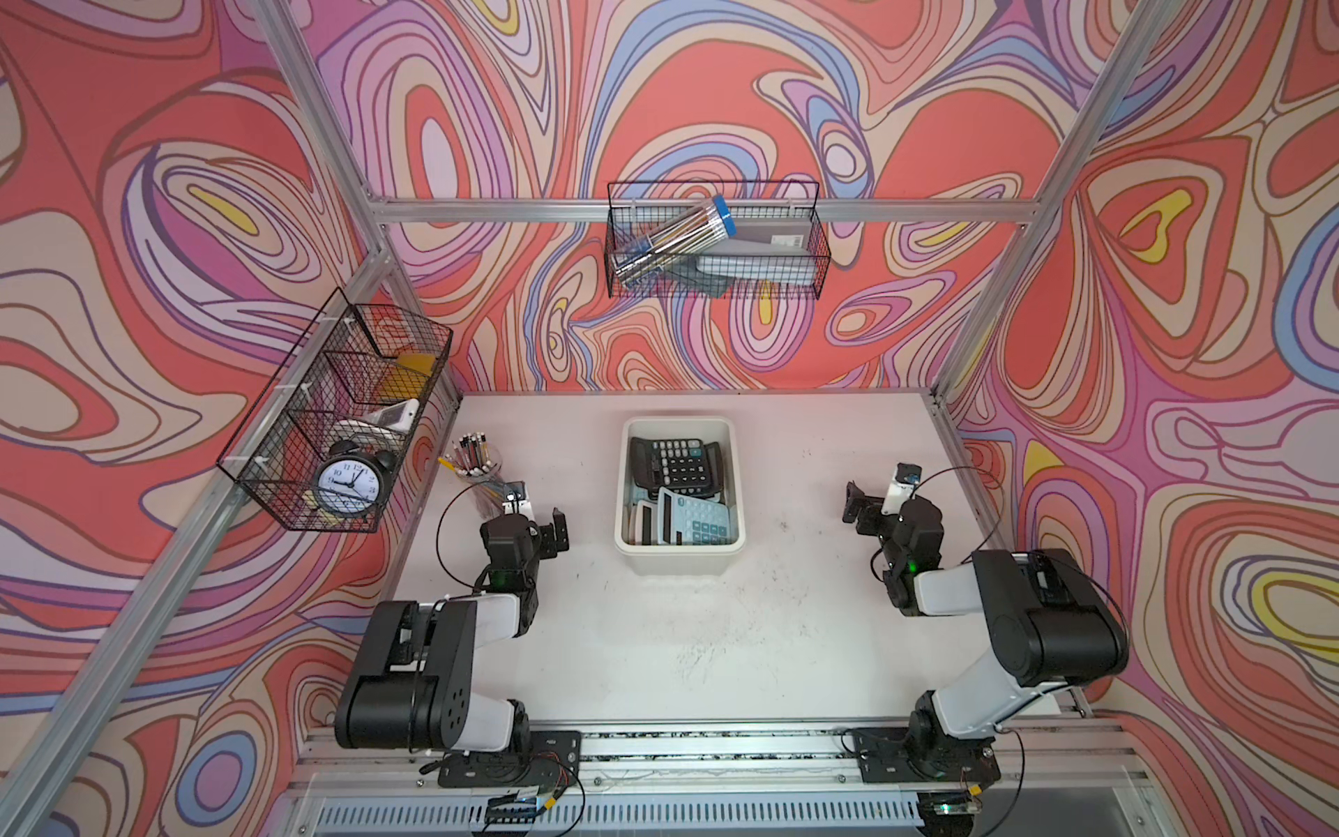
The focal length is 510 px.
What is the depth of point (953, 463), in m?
1.12
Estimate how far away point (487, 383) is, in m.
1.24
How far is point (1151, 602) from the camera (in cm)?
71.8
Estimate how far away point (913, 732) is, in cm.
68.7
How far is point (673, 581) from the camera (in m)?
0.93
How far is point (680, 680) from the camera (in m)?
0.82
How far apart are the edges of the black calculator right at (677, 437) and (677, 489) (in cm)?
11.2
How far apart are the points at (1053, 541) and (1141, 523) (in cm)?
17.7
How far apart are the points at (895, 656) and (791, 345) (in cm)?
67.0
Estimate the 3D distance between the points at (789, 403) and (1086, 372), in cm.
55.1
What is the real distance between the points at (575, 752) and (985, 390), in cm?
105.6
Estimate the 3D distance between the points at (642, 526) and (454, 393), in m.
0.63
